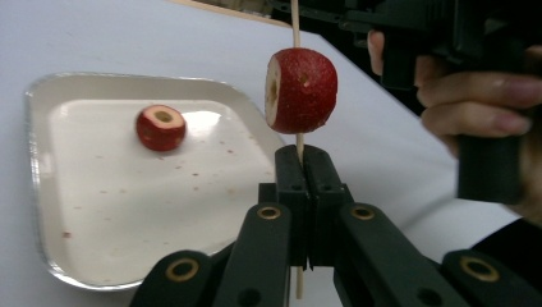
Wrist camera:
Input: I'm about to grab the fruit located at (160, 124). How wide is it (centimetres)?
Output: about 3.0 centimetres
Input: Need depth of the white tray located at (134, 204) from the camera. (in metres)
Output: about 0.150 metres
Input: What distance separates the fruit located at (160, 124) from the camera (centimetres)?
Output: about 17.1 centimetres
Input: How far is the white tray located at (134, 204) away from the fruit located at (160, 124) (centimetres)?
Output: about 5.0 centimetres
